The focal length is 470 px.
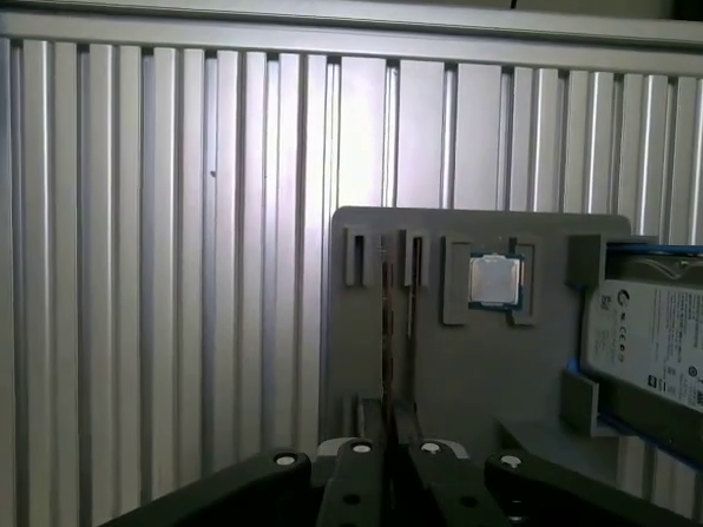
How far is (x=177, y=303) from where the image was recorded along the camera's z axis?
302mm

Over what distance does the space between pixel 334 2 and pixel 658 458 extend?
38.9 centimetres

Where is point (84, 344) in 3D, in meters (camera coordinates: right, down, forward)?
(-0.172, 0.053, 0.298)

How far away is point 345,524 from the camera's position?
0.08 metres

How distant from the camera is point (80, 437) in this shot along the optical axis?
0.987 ft

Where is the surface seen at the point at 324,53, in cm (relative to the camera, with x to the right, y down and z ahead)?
(-1.7, -13.6, 30.4)

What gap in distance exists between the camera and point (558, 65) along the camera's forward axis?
1.034ft

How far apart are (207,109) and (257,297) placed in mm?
126

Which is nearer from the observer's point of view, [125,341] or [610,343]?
[610,343]

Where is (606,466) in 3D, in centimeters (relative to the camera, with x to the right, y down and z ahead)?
(18.0, 14.3, 32.4)

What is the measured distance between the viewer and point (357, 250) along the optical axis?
0.30 metres

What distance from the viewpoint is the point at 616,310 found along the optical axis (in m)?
0.28

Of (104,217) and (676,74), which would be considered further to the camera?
(676,74)

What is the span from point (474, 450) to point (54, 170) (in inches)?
12.97

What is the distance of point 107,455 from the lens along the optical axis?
30.2 centimetres

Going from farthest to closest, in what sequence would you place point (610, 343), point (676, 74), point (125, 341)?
point (676, 74) → point (125, 341) → point (610, 343)

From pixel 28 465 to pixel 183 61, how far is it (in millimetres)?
280

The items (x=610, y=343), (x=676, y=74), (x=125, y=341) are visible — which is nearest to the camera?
(x=610, y=343)

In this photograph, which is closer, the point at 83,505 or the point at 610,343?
the point at 610,343

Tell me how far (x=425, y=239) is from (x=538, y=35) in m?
0.16

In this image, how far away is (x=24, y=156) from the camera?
0.958 ft

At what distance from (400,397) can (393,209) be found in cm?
12.4

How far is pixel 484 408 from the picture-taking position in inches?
12.28
